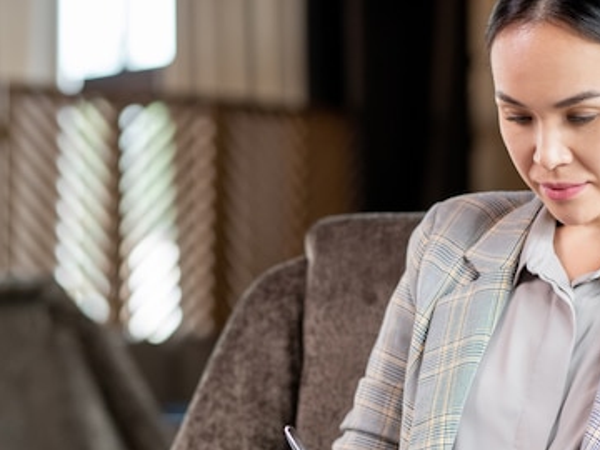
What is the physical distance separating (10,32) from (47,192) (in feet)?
3.28

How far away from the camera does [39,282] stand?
8.34ft

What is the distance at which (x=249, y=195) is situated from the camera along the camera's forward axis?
632 centimetres

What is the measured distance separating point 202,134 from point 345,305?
185 inches

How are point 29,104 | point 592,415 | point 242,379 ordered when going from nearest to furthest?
point 592,415, point 242,379, point 29,104

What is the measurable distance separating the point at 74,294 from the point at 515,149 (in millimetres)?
4859

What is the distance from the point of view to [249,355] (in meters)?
1.59

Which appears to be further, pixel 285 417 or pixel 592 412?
pixel 285 417

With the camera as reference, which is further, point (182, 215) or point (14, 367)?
point (182, 215)

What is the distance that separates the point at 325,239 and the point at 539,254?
1.20ft

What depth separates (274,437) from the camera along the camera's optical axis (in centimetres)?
157

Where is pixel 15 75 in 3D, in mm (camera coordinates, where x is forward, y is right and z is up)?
(6625, -1236, 649)

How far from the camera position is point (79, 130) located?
6.04 metres

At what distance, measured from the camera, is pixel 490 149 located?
5.95 metres

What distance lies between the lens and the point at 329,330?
1.59m

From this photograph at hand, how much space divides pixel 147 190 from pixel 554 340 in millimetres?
5002

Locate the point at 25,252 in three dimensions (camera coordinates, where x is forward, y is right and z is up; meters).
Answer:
(5.98, -1.08, -0.11)

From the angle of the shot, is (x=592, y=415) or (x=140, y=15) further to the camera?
(x=140, y=15)

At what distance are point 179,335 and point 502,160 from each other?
4.73 feet

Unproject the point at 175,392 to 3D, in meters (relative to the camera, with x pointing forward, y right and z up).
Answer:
(4.77, -0.39, -0.53)

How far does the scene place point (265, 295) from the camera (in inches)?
64.1

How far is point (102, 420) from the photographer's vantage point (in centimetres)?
252

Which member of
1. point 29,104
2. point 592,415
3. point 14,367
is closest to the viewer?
point 592,415
